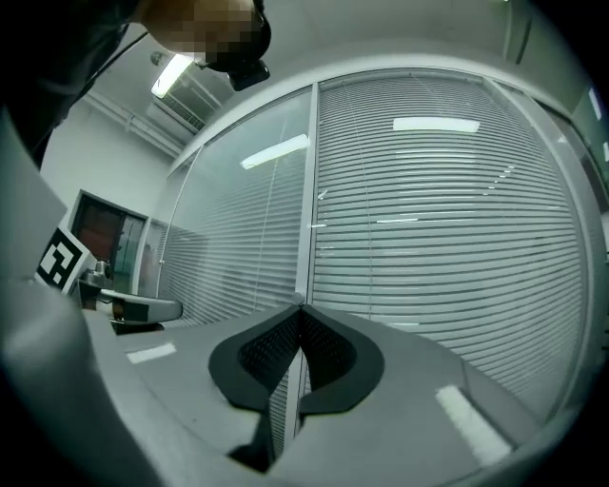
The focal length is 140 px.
When the blinds located at (x=438, y=239) and the spot at (x=180, y=297) are compared by distance to the camera, the closer is the blinds located at (x=438, y=239).
When the spot at (x=406, y=121) and the spot at (x=178, y=266) are compared by distance to the camera, the closer is the spot at (x=406, y=121).
When the spot at (x=284, y=187) and the spot at (x=235, y=118) are compared by distance to the camera, the closer is the spot at (x=284, y=187).
